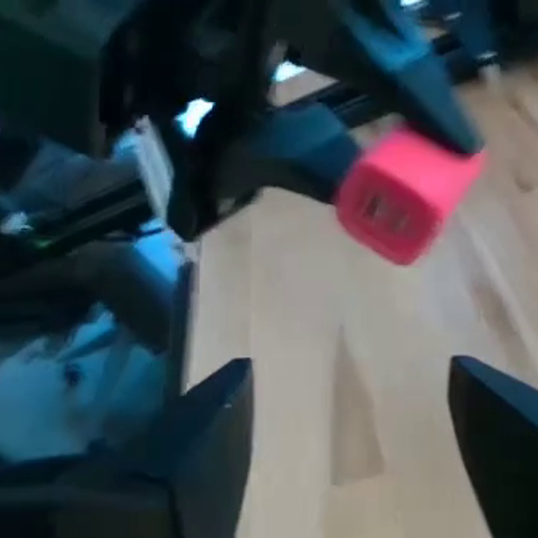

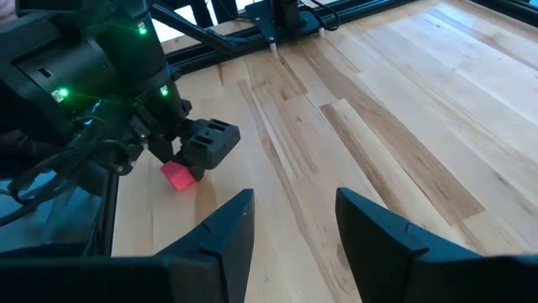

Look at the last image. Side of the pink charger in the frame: left.
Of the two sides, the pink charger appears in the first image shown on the right.
